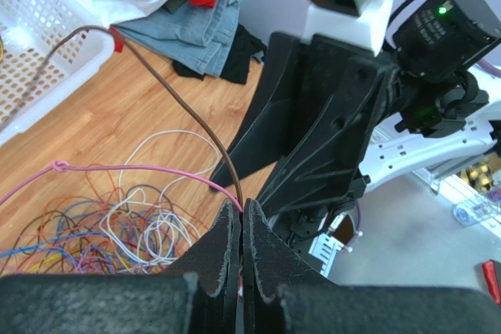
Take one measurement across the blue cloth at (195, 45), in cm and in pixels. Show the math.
Real span ≈ 13.5 cm
Edge pixels: (179, 8), (207, 74)
Apparent span = √((207 − 179)² + (74 − 8)²) = 72 px
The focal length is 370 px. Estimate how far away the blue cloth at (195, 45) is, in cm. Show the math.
Depth = focal length × real span ÷ apparent span = 370 × 13.5 ÷ 72 = 69.4 cm
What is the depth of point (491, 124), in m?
0.503
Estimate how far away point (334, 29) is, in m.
0.250
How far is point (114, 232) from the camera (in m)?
0.497
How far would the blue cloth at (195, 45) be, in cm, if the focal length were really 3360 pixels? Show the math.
Depth = focal length × real span ÷ apparent span = 3360 × 13.5 ÷ 72 = 630.0 cm
